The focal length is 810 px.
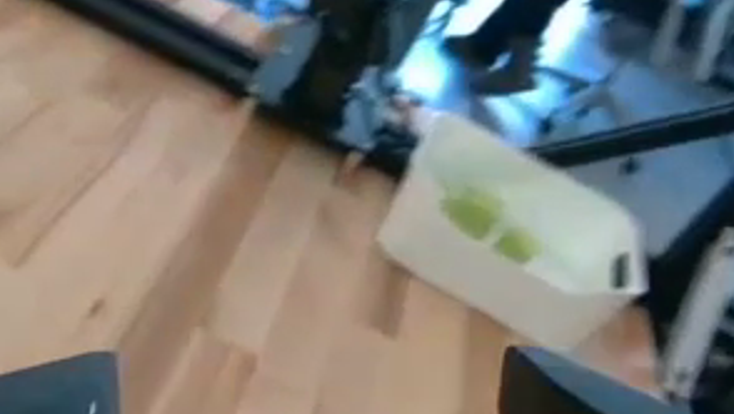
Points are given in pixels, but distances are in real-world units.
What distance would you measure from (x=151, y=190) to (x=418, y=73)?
277.0cm

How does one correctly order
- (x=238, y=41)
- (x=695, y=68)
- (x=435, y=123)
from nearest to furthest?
(x=435, y=123)
(x=238, y=41)
(x=695, y=68)

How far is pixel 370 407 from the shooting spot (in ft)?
1.712

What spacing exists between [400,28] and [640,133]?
224mm

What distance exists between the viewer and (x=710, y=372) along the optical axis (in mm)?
829

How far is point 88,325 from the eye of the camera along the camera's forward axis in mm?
456

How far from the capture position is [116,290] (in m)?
0.490

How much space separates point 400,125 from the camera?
0.812 meters

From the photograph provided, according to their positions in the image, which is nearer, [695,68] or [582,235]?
[582,235]

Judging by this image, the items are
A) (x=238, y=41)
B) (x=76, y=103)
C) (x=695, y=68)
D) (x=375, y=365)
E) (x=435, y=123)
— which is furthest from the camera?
(x=695, y=68)

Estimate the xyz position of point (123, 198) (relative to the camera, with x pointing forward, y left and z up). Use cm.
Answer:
(56.3, 17.5, 0.7)

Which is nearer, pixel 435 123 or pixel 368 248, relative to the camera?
pixel 368 248

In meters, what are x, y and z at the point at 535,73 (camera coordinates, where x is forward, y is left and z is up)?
(3.368, -0.646, 0.524)

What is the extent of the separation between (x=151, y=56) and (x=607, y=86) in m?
3.333

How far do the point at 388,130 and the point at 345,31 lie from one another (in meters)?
0.121

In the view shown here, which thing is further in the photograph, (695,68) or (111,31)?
(695,68)

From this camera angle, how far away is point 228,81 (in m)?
0.752

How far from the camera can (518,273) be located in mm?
638

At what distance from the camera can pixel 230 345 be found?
502 millimetres

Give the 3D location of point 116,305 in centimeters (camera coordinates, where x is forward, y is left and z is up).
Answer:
(48.0, 15.5, -6.1)

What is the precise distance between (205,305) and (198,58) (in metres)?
0.312

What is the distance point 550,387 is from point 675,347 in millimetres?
692

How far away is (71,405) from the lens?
82mm
